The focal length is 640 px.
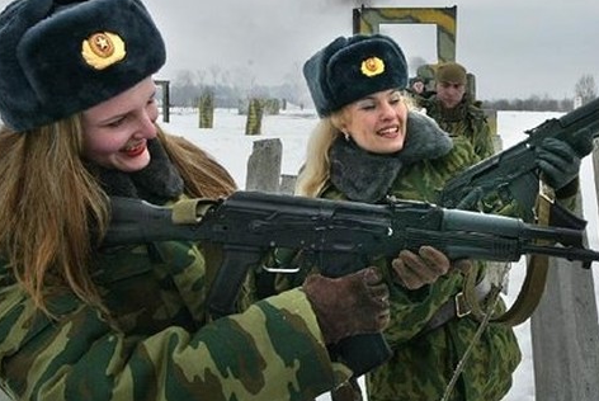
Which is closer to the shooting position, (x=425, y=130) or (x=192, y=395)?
(x=192, y=395)

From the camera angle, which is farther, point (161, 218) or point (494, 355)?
point (494, 355)

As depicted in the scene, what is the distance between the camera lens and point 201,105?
2239 centimetres

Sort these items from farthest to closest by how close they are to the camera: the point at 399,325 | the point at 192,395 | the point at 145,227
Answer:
1. the point at 399,325
2. the point at 145,227
3. the point at 192,395

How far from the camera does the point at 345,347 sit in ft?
4.31

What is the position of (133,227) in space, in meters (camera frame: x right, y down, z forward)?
(-0.35, 0.06, 1.41)

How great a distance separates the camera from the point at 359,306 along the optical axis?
1.28m

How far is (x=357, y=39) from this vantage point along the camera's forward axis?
2.61 m

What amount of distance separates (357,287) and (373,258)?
1.11ft

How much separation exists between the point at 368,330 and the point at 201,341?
333 mm

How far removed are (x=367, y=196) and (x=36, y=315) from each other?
1306mm

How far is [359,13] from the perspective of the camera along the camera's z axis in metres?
7.27

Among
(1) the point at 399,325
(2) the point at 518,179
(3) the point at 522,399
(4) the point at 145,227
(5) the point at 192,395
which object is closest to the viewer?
(5) the point at 192,395

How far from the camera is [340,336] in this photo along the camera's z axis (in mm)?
1263

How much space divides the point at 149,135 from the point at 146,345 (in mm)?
525

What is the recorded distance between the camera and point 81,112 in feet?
4.63

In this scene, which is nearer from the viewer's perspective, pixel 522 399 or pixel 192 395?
pixel 192 395

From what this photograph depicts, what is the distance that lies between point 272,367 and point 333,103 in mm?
1533

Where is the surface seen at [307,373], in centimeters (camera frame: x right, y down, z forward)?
(2, 32, 118)

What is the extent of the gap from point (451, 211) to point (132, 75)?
2.73 feet

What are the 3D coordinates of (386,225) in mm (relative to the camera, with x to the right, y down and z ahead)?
(220, 62, 1600)

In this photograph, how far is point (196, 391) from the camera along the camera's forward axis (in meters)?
1.13

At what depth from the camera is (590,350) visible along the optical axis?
2.72m
